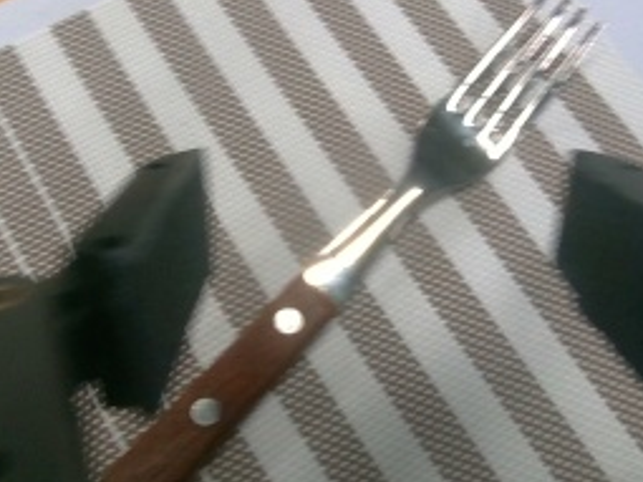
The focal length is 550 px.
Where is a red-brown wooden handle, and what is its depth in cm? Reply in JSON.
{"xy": [147, 475], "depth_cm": 11.9}
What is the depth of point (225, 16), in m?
0.156
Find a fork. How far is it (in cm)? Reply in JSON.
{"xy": [475, 124], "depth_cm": 15.1}
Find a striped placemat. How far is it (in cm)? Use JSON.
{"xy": [462, 422], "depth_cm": 13.2}
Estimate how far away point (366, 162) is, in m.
0.148
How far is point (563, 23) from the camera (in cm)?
16.6
